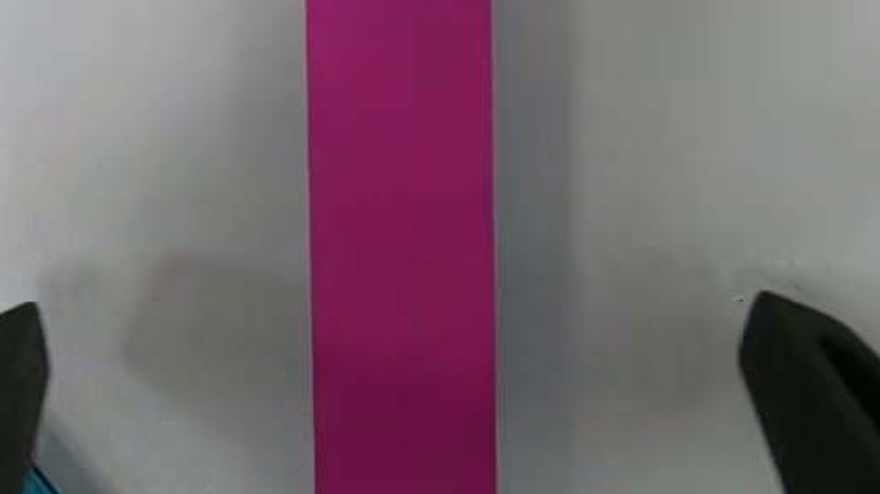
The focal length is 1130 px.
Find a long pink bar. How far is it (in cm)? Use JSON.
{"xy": [395, 39], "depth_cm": 11.8}
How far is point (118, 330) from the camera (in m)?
0.137
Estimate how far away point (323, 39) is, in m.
0.119
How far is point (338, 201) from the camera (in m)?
0.120
